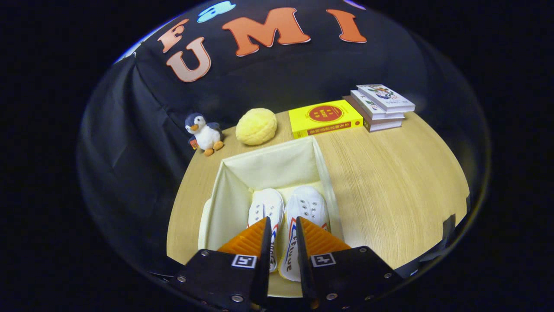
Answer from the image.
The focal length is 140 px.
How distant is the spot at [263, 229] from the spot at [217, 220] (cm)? Around 13.7 centimeters.
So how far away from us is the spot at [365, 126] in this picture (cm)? Around 42.8 centimeters.
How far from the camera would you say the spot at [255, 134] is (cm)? Around 48.0 centimeters.
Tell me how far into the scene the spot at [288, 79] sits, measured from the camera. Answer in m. Around 0.609 meters.
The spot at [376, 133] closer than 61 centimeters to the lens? Yes.
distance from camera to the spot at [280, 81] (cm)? Around 61.7 centimeters.
